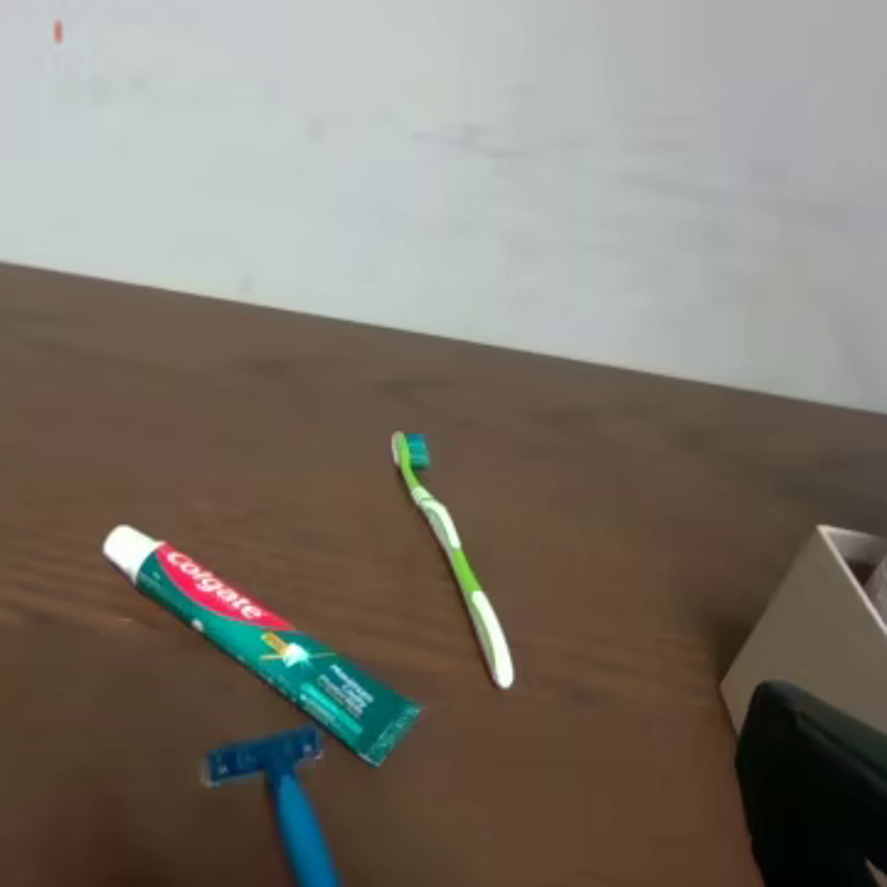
Work out how the tool tip must move in its own frame to touch the blue razor at column 267, row 755. No need to be exact. Spell it out.
Answer:
left three centimetres, down fifteen centimetres, forward thirteen centimetres
Is the green toothbrush at column 410, row 447 leftward or rightward of the gripper?
Answer:
right
What's the approach-axis offset to the green toothbrush at column 410, row 447 from the fingertips? No need to be exact. Spell it out.
Answer:
thirty-four centimetres
How far apart are the jaw tips and the toothpaste tube at column 365, row 713? No need to be exact. Spell it out.
Answer:
twenty-one centimetres
